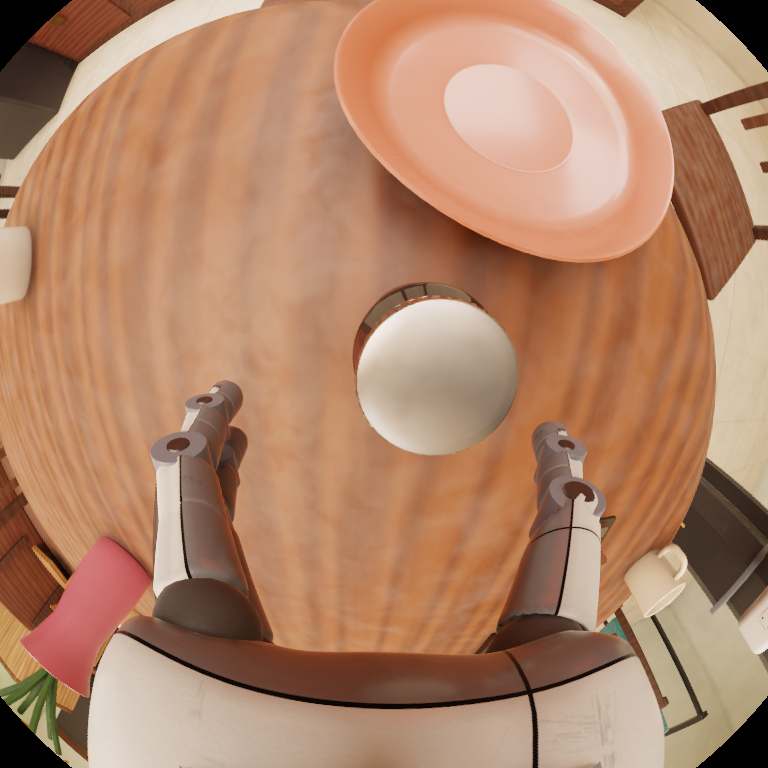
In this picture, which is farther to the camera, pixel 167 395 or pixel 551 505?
pixel 167 395

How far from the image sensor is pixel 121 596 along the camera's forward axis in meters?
0.243

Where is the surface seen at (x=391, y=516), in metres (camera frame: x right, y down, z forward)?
(0.006, 0.113, 0.237)

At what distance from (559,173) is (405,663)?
0.769 ft

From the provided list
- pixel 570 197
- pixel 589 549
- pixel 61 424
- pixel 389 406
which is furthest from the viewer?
pixel 61 424

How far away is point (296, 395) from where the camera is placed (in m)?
0.203

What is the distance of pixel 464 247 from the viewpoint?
167 mm

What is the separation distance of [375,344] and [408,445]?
4.0cm

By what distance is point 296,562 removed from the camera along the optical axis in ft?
0.875

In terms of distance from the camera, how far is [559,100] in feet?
0.380

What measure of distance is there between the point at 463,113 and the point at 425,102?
25 mm

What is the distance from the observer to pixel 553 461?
9.3cm

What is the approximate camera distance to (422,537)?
0.807ft

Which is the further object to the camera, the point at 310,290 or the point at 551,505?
the point at 310,290

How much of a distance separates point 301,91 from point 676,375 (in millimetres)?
392

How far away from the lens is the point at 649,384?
0.191 meters

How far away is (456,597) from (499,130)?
443 mm

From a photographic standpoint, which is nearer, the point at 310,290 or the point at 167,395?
the point at 310,290

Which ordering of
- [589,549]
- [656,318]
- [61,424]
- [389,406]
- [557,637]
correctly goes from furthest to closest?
[61,424] > [656,318] > [389,406] > [589,549] > [557,637]

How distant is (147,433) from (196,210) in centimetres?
20.5

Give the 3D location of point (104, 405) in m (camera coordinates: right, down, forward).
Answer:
(-0.292, 0.022, 0.214)

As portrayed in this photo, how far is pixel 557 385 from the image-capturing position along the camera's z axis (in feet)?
0.639

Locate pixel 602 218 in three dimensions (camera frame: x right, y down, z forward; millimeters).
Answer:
(140, -106, 134)
